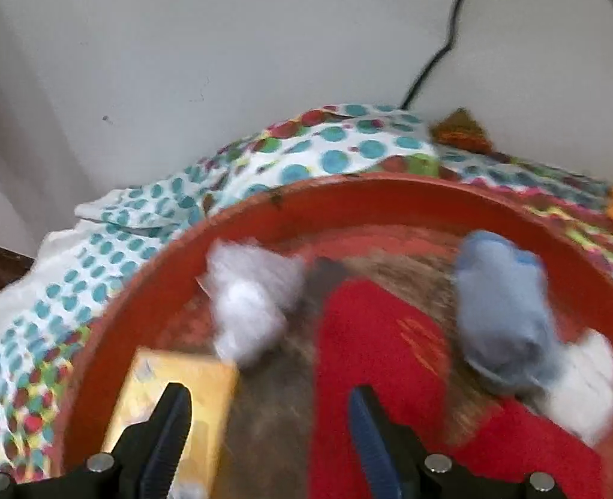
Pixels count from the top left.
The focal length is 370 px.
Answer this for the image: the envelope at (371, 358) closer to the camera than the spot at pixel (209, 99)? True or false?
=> True
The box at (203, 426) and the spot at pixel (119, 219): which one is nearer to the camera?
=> That's the box at (203, 426).
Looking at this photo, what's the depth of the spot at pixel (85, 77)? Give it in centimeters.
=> About 45.5 centimeters from the camera.
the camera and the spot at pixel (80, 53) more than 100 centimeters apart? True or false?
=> False
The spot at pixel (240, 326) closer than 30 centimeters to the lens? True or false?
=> True
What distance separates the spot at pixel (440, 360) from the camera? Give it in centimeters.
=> Close to 14.9 centimeters.
